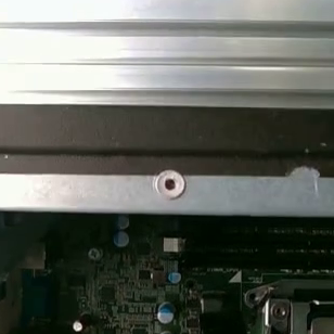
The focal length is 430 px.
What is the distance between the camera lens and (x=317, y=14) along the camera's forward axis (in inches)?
9.60

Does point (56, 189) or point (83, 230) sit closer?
point (56, 189)

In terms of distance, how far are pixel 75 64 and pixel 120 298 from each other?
13.4 centimetres

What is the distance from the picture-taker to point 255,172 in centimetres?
7.3

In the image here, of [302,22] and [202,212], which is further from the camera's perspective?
[302,22]

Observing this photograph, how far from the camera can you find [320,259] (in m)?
0.215

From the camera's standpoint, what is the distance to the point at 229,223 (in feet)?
0.714

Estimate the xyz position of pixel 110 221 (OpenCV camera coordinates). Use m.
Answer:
(-0.029, 0.028, 0.224)

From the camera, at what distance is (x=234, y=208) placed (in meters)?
0.074

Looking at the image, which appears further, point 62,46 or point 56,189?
point 62,46

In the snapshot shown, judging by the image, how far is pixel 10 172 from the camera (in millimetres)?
76

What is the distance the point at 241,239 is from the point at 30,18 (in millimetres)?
172

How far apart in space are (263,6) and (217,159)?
20.1 centimetres

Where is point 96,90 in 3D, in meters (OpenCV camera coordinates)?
(-0.041, -0.044, 0.251)

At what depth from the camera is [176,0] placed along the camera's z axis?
0.817ft

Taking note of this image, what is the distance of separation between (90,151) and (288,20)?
8.13 inches

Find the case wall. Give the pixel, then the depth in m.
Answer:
(176, 185), 0.074 m

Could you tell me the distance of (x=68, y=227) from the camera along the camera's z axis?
0.226 metres
